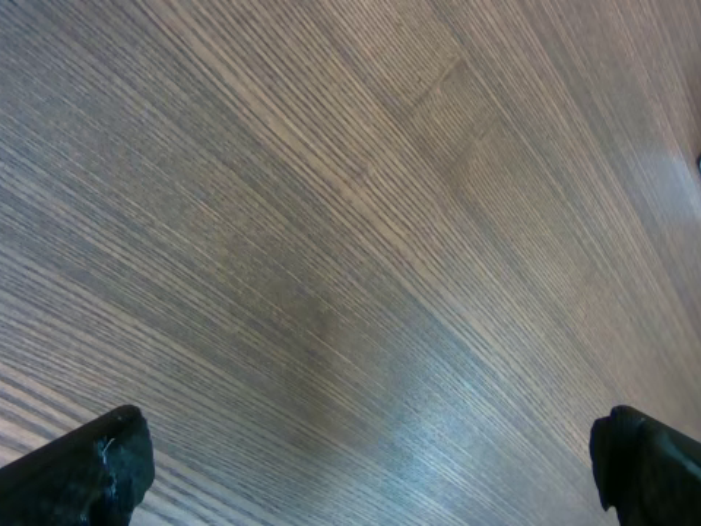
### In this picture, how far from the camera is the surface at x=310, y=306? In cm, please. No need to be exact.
21

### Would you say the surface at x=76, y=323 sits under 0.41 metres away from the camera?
yep

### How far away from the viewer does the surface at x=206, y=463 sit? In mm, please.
204

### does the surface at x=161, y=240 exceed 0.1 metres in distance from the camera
yep

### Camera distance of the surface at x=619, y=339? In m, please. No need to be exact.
0.33

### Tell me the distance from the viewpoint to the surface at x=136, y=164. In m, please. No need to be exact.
0.17

